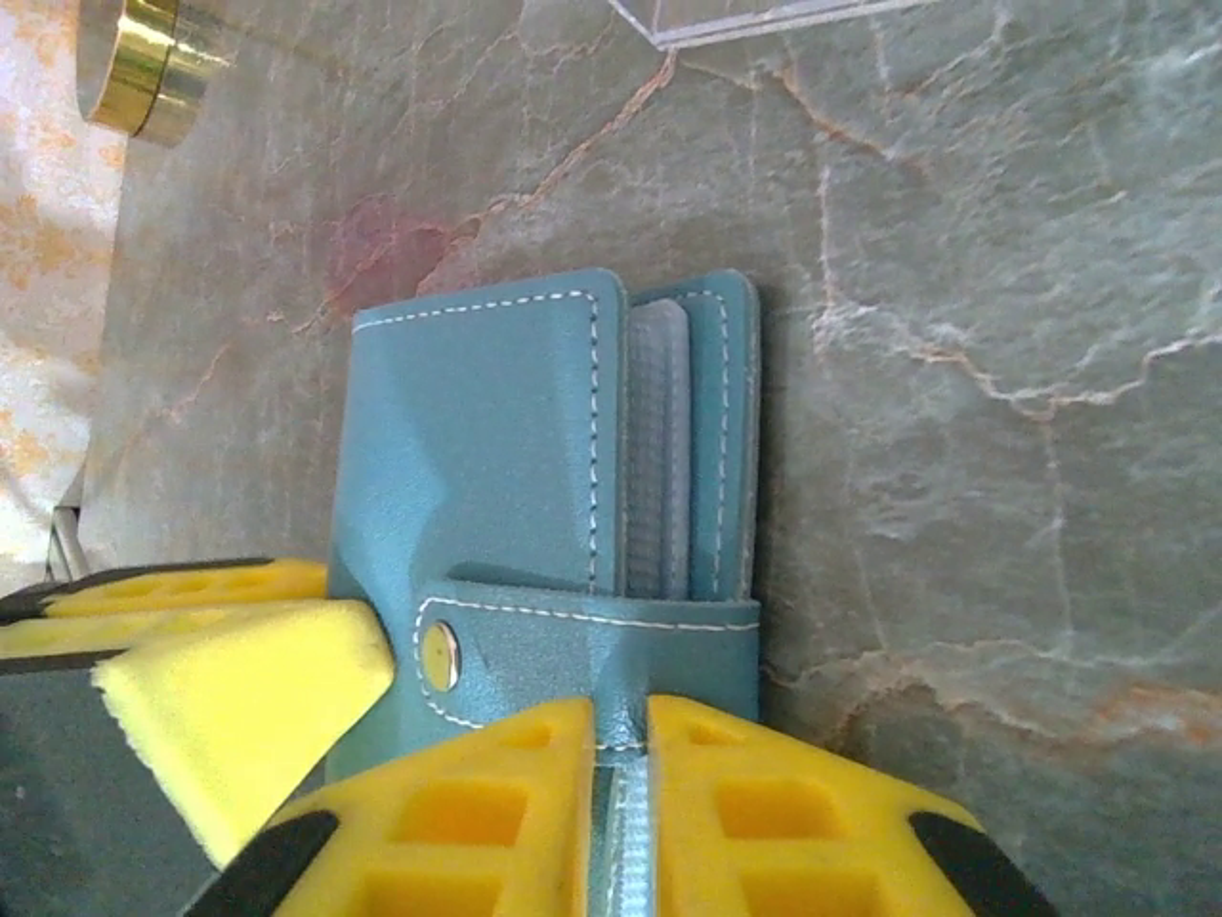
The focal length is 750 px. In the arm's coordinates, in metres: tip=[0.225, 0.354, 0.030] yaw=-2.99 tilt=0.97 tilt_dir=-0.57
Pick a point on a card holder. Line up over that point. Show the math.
Card holder: at (497, 459)
Where the gripper would land: (621, 733)
Gap right in the picture ≈ -0.016 m
Gap up in the picture ≈ 0.035 m
Picture right, in the arm's axes = (cos(yaw), sin(yaw)) = (cos(-2.99), sin(-2.99)) = (-0.989, -0.151)
Picture up, in the arm's axes = (-sin(yaw), cos(yaw)) = (0.151, -0.989)
Move = gap right * picture right + gap up * picture up = -0.016 * (-0.989, -0.151) + 0.035 * (0.151, -0.989) = (0.021, -0.032) m
Target = tip + move = (0.225, 0.354) + (0.021, -0.032) = (0.246, 0.322) m
Length of the move = sqrt(0.021^2 + (-0.032)^2) = 0.038 m
Lined up before moving (within 0.02 m)? 0.038 >= 0.02, so no
